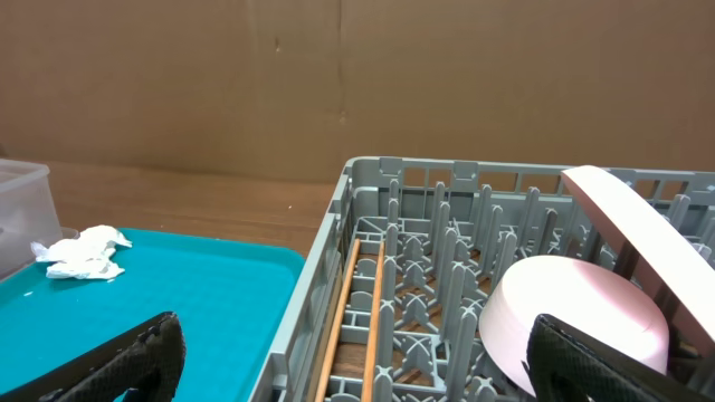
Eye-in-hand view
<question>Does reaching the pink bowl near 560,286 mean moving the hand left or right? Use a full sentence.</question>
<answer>In this image, the pink bowl near 560,286 sits on the gripper's right.</answer>
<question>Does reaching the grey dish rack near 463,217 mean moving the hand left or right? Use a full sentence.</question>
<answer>In this image, the grey dish rack near 463,217 sits on the gripper's right.</answer>
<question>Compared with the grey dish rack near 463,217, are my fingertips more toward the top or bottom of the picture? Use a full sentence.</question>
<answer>The fingertips are nearer the bottom of the picture than the grey dish rack near 463,217.</answer>
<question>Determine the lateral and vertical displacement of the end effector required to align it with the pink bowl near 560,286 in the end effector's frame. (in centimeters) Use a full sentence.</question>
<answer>In the gripper frame, pointing the fingers straight at the pink bowl near 560,286 calls for a shift of 14.3 cm right and 8.8 cm down.</answer>
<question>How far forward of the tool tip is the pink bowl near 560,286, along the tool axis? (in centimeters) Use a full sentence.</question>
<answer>Projected onto the approach axis, the distance from the fingertips to the pink bowl near 560,286 comes to 13.3 cm.</answer>
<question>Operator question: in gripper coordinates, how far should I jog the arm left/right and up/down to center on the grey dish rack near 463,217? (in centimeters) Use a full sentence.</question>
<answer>The alignment correction needed for the grey dish rack near 463,217 in gripper coordinates is 14.3 cm right and 15.1 cm down.</answer>
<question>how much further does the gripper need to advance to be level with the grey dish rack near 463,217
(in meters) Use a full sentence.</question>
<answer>Along the gripper's pointing direction, the grey dish rack near 463,217 lies ahead of the fingertips by 0.361 m.</answer>
